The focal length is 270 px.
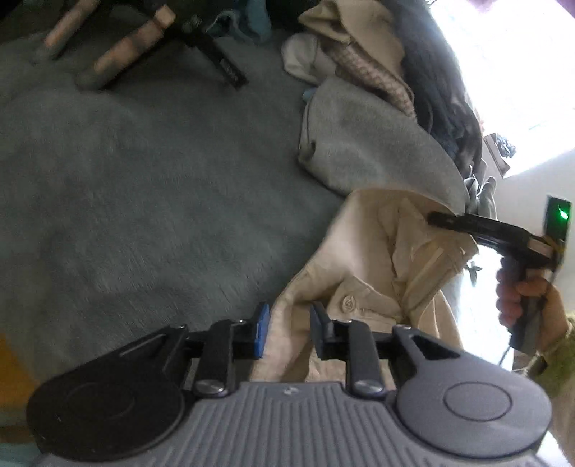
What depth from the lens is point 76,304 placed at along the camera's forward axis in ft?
0.47

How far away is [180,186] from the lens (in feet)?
0.72

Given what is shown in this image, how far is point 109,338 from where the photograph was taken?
0.15 m

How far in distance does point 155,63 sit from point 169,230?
21.4 centimetres

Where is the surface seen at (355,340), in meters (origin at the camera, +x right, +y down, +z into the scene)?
(0.023, 0.031, 0.085)

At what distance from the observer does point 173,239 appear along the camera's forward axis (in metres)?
0.20

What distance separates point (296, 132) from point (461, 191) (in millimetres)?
328

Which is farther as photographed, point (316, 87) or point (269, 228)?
point (316, 87)

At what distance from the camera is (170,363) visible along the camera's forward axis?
70 millimetres

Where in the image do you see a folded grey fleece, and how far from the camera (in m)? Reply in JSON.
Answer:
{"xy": [370, 144], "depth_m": 0.384}

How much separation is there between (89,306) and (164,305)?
2.36 inches

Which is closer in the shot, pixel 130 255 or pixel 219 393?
pixel 219 393

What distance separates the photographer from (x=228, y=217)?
0.24m

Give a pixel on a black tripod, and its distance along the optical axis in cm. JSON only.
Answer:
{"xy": [216, 54], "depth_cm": 24.4}

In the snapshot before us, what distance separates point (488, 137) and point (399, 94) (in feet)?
7.20

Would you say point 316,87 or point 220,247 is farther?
point 316,87

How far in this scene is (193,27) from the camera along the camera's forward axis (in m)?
0.24

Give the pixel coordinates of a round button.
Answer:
(348, 303)

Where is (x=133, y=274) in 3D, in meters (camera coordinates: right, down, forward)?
(-0.116, 0.021, 0.177)

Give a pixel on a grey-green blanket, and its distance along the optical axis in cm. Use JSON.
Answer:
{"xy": [144, 180], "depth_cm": 20.0}

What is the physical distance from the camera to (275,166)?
289mm
